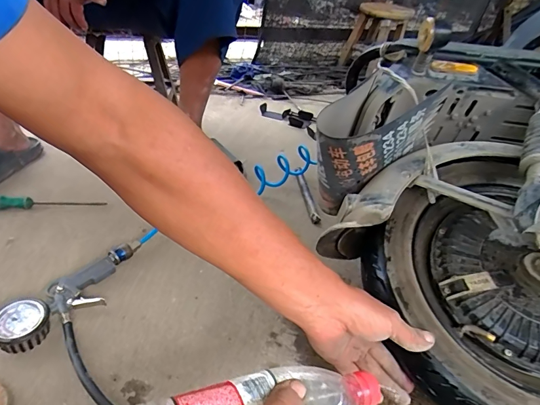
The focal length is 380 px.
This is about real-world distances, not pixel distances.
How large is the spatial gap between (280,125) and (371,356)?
90.3 cm

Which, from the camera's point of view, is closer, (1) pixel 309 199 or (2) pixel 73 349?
(2) pixel 73 349

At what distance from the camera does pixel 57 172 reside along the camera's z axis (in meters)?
0.83

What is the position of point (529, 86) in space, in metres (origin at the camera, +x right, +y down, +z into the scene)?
(0.350, -0.158, 0.551)

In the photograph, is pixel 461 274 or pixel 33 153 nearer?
pixel 461 274

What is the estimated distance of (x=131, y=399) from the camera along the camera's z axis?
44.3 centimetres

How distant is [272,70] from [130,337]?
50.00 inches

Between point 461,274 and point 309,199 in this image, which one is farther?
point 309,199

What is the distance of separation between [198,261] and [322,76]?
123.5 centimetres

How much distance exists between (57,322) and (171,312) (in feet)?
0.52

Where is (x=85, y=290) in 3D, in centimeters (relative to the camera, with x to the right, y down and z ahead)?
(-28.0, 13.4, 55.2)

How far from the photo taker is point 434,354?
38.9 centimetres

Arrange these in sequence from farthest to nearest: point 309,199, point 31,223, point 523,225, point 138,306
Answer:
1. point 309,199
2. point 31,223
3. point 138,306
4. point 523,225

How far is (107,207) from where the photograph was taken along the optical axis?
0.73m

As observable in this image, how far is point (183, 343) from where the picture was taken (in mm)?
513

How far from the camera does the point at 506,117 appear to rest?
583 mm

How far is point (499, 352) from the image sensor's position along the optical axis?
16.15 inches

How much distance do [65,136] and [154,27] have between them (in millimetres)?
659

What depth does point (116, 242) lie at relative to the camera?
26.28 inches

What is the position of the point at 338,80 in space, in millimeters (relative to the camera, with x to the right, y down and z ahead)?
(280, -507, 1615)

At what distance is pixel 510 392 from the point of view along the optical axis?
38.0cm

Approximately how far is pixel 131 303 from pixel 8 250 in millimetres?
254

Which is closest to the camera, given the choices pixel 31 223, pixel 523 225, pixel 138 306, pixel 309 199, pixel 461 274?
pixel 523 225
